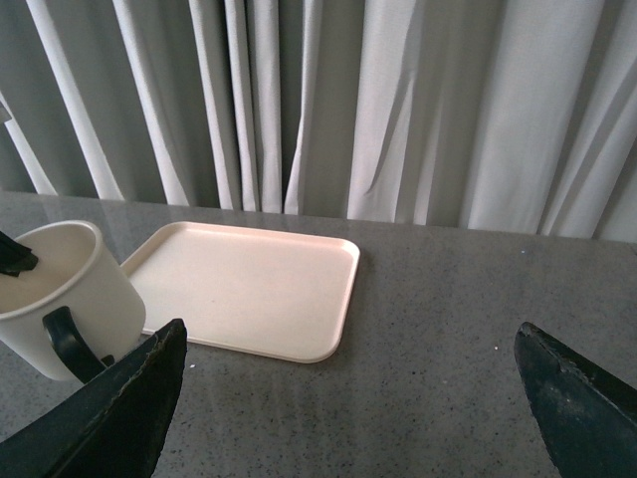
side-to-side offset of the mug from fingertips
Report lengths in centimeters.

16.2 cm left

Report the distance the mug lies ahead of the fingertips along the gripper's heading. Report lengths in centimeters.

11.4 cm

